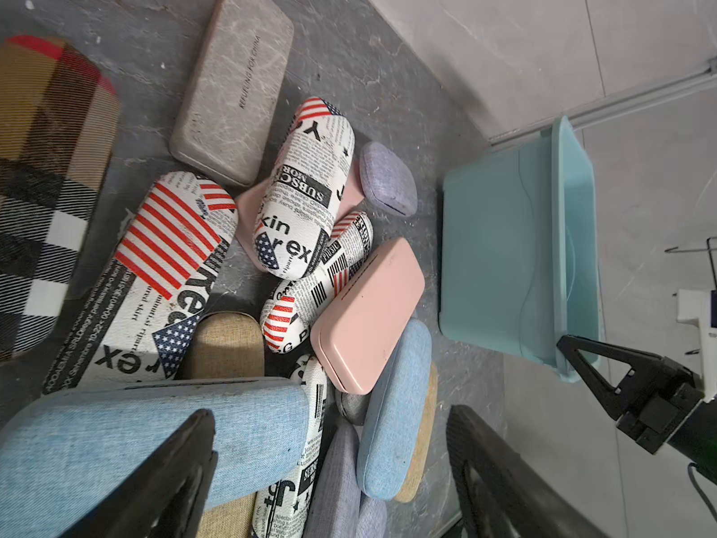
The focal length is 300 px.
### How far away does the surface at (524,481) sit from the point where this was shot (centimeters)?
It's 7.3 centimeters away.

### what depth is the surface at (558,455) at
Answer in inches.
I'd estimate 27.3 inches.

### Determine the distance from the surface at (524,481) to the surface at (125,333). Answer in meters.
Somewhere around 0.193 meters.

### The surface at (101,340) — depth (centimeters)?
About 15.5 centimeters.

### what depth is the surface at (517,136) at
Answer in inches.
Its depth is about 31.4 inches.

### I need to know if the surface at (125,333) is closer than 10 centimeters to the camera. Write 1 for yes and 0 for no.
0

